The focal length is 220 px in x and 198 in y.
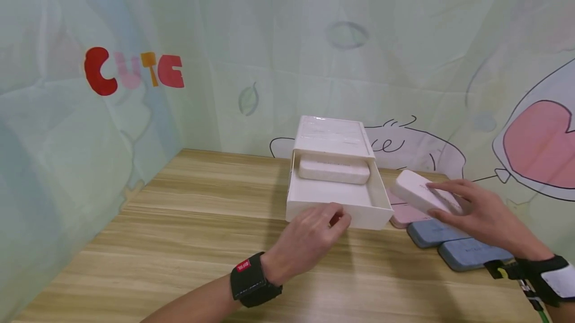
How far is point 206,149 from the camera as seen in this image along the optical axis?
2.614 feet

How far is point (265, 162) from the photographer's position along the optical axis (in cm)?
75.0

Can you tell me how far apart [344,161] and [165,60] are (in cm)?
58.0

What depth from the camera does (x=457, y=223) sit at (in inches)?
13.83

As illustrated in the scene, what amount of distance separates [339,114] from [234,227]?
480 mm

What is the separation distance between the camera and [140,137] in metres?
0.580

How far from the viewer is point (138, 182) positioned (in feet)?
1.976

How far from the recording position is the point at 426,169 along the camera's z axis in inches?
32.01

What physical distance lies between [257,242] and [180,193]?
0.284m

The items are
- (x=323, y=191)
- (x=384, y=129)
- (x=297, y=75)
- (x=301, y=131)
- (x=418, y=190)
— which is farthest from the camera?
(x=384, y=129)

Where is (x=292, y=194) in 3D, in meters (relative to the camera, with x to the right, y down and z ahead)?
(-0.007, 0.077, 0.468)

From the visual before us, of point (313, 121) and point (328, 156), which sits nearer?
point (328, 156)

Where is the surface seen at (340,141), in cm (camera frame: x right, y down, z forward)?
(10.8, -5.4, 53.5)

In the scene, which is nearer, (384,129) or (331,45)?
(331,45)

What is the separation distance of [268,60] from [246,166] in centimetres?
36.1

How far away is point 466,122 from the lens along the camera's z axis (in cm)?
68.0

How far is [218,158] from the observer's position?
74.8 cm

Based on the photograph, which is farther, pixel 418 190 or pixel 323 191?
pixel 323 191

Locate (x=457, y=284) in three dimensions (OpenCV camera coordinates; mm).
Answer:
(344, 293, 470)

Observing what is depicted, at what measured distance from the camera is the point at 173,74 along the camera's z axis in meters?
0.642

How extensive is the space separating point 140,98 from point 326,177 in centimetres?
51.9

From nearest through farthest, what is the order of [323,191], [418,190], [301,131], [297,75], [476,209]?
1. [476,209]
2. [418,190]
3. [323,191]
4. [301,131]
5. [297,75]

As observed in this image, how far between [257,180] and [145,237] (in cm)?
31.5
